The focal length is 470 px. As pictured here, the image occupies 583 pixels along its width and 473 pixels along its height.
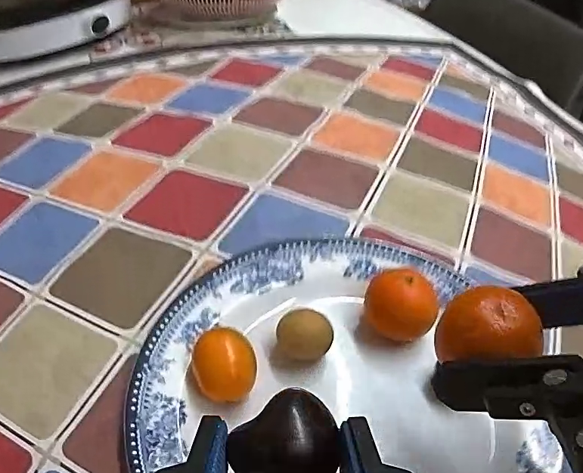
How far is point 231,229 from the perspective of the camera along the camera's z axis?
0.303 metres

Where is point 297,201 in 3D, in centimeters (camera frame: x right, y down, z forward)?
(0.4, -2.5, 33.1)

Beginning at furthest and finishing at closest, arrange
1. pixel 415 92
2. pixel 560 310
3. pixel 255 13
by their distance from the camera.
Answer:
pixel 255 13, pixel 415 92, pixel 560 310

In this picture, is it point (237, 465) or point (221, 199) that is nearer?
point (237, 465)

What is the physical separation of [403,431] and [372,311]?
63 mm

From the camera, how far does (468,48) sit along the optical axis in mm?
702

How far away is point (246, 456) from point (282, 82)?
1.449ft

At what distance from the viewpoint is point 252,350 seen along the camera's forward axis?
0.212 m

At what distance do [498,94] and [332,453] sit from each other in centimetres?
57.7

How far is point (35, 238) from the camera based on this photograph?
28.6 cm

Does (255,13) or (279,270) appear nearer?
(279,270)

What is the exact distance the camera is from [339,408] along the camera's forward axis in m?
0.211

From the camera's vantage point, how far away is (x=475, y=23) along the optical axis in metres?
0.739

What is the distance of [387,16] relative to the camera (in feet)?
2.584

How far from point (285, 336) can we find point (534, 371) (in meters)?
0.128

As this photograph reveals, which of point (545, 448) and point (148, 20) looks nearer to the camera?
point (545, 448)

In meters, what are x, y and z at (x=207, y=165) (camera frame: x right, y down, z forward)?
(-0.065, -0.057, 0.357)

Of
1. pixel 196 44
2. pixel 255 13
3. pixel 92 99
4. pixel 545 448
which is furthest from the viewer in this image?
pixel 255 13

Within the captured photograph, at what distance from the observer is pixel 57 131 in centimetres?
39.1

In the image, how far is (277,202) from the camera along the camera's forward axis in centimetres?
32.8

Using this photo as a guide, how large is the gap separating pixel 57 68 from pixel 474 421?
23.04 inches

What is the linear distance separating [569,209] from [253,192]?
0.928 ft

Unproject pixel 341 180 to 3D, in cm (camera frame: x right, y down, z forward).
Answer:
(3.8, -4.3, 35.5)
